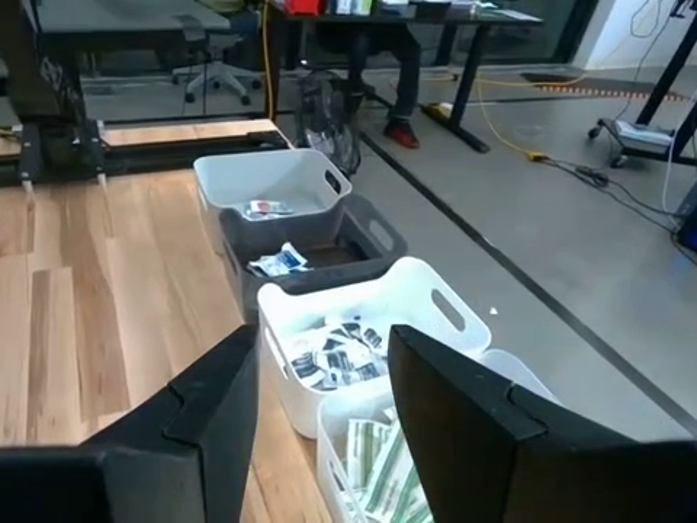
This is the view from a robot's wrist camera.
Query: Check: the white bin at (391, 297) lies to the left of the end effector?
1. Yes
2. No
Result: 2
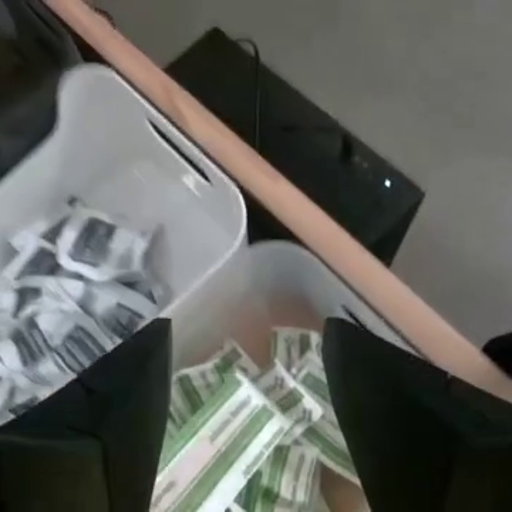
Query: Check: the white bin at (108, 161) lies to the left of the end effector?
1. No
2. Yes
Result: 2
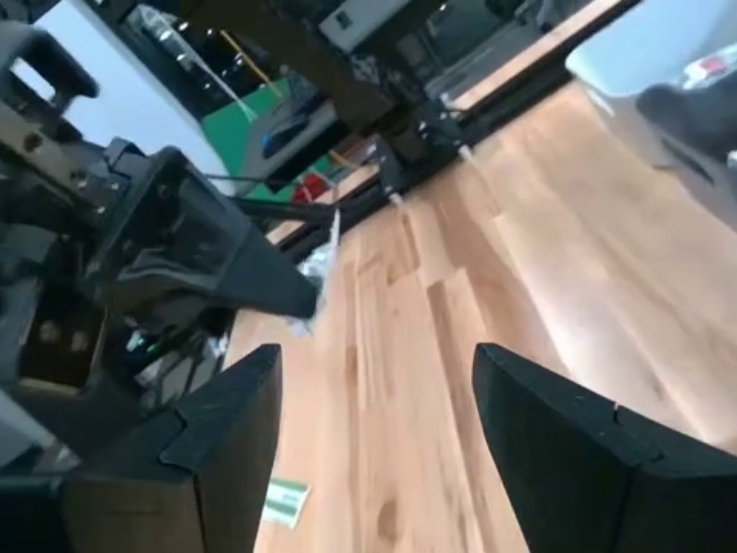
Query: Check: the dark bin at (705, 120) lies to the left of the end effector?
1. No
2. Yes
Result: 1
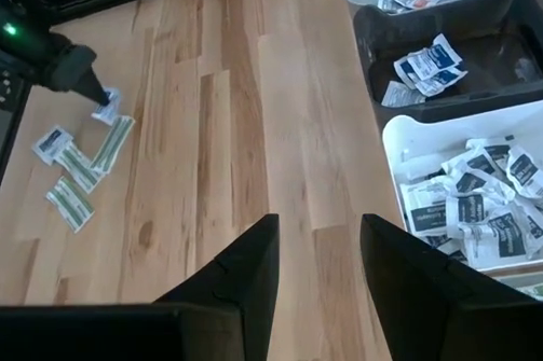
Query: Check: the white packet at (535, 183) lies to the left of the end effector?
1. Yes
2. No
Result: 2
